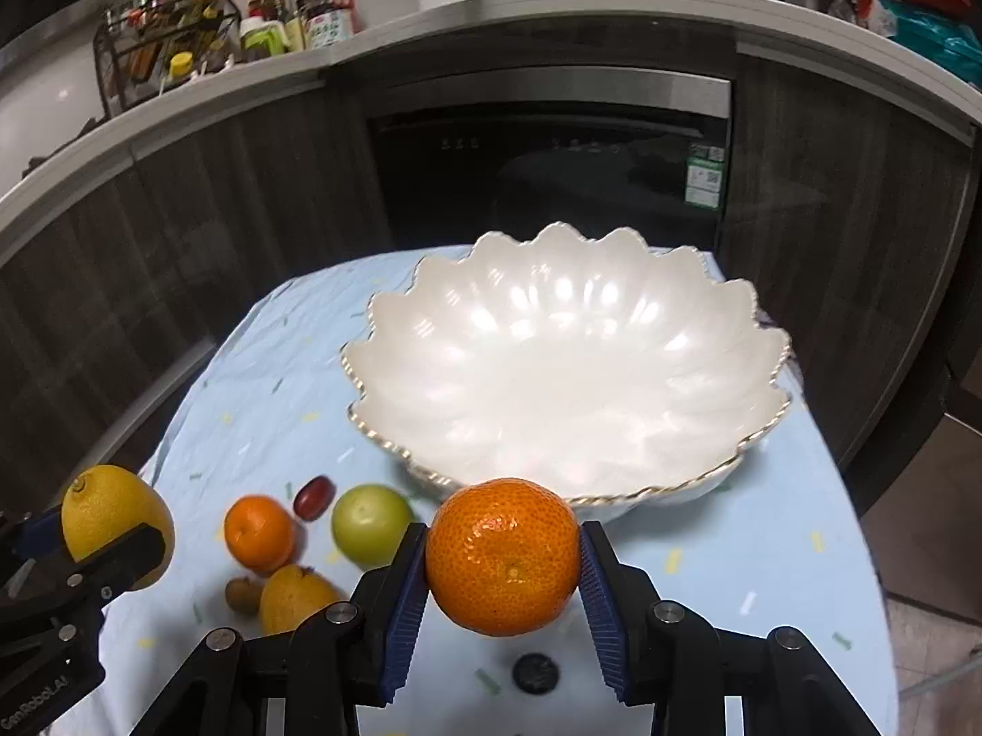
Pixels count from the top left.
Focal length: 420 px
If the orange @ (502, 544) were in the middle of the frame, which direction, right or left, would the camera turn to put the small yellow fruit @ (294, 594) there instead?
left
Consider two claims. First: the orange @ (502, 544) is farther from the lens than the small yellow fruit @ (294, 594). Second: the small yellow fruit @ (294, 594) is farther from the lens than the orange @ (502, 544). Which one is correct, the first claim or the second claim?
the second claim
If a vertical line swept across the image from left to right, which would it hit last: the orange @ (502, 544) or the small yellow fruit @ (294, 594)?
the orange
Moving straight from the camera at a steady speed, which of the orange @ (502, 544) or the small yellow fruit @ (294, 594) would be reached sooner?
the orange
